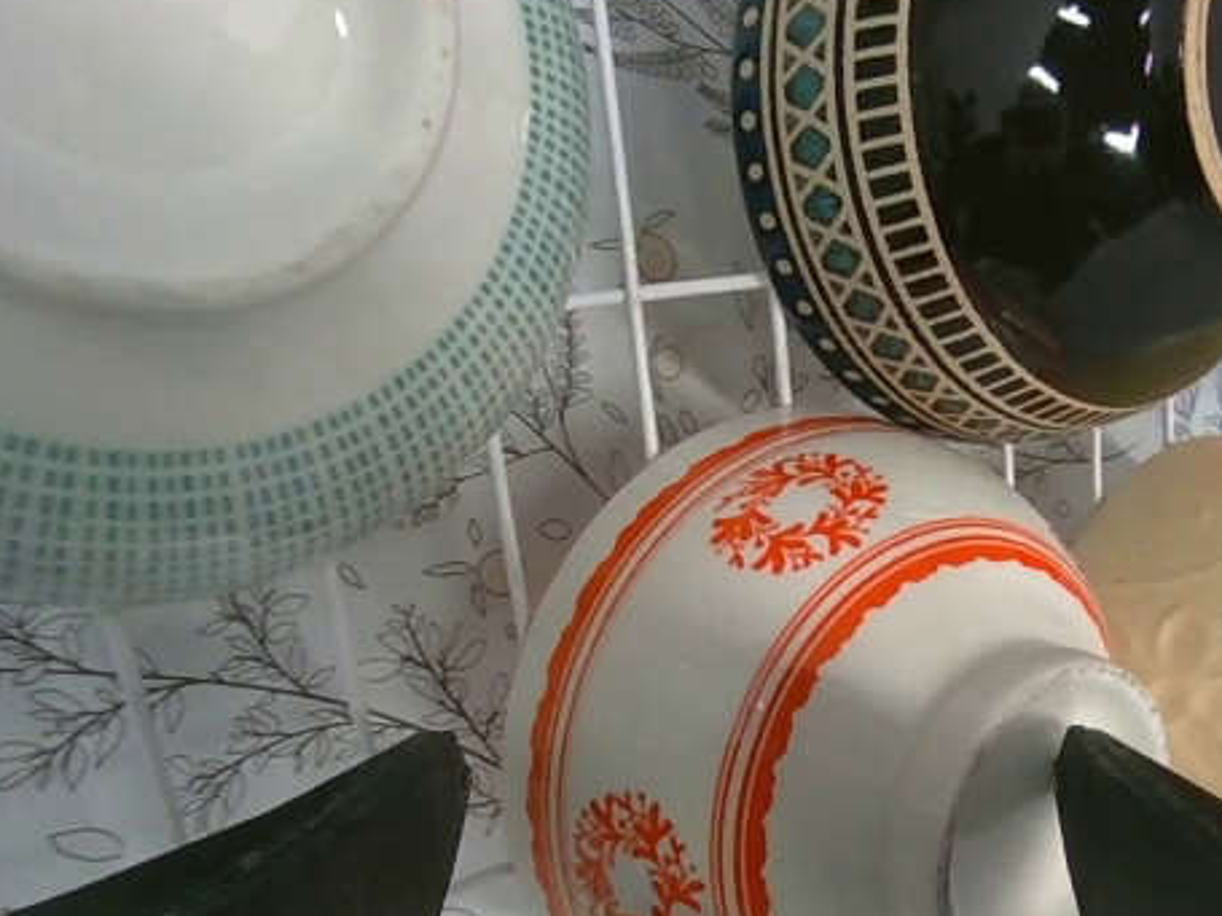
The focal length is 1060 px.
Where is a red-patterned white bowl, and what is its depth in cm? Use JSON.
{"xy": [793, 740], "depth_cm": 13.3}
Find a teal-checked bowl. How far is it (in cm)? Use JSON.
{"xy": [202, 283], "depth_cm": 8.0}
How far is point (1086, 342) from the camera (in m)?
0.160
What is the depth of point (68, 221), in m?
0.075
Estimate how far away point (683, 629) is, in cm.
14.1
